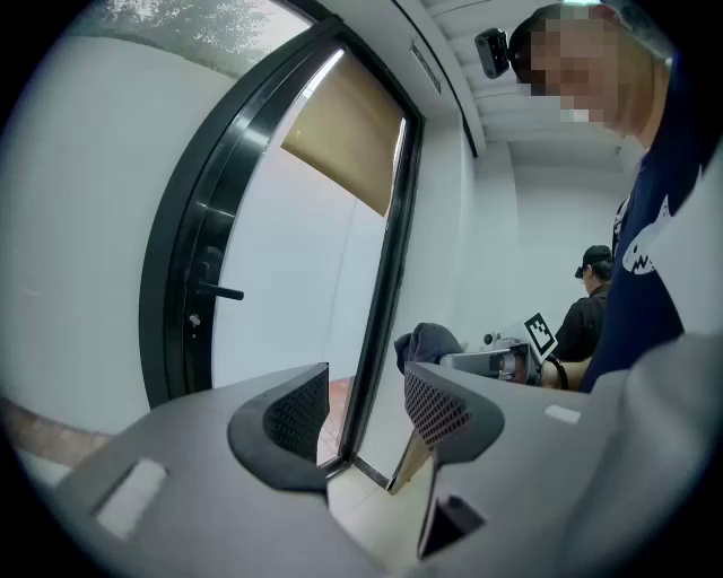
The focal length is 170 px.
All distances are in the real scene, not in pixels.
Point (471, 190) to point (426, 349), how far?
That's roughly 119.1 cm.

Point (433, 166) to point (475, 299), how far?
That's roughly 85.7 cm.

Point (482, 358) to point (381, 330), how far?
That's roughly 72.4 cm.

